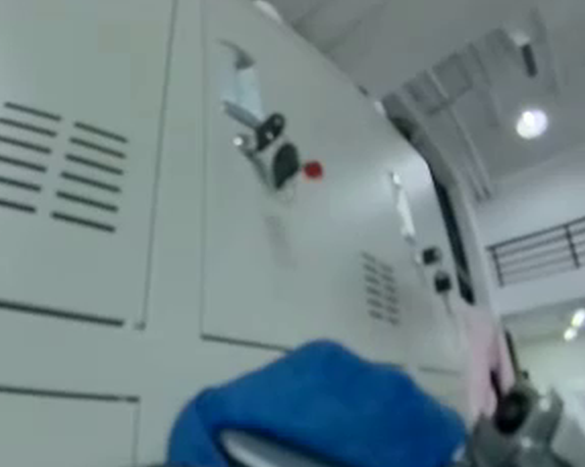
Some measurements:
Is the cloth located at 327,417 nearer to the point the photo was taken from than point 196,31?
yes

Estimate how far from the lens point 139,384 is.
4.1 inches

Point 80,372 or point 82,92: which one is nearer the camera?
point 80,372

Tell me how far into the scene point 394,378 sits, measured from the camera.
4.3 inches

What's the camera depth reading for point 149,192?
5.9 inches

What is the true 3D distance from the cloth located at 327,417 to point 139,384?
3.0 inches

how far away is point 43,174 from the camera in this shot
4.3 inches

